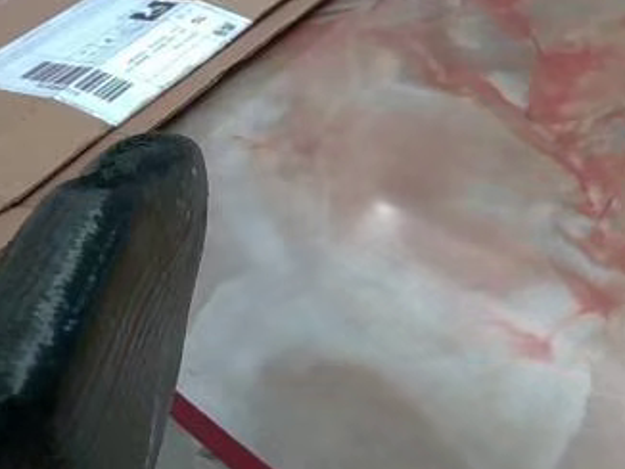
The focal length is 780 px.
estimated 3D distance, the surface at x=457, y=163 to the surface at x=549, y=41: 3.8 inches.
viewer distance to the surface at x=457, y=163: 9.7 inches.
proximity winner the surface at x=267, y=213 vs the surface at x=300, y=10: The surface at x=267, y=213.
the surface at x=482, y=353 depth (from camera): 7.2 inches.
distance camera to the surface at x=566, y=378: 6.8 inches.
the surface at x=549, y=41 distance from viewpoint: 12.2 inches.
true distance the surface at x=198, y=136 to the surface at x=300, y=10: 4.4 inches.
